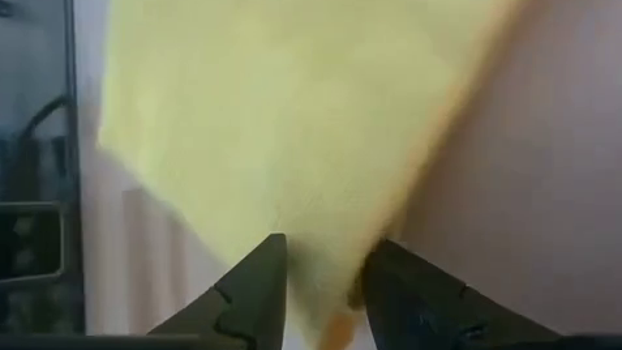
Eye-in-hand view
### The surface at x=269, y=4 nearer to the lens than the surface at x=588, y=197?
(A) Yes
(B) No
B

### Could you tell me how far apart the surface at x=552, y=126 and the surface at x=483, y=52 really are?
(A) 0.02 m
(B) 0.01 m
A

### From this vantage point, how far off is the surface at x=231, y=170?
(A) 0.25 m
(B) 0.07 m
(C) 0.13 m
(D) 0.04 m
C

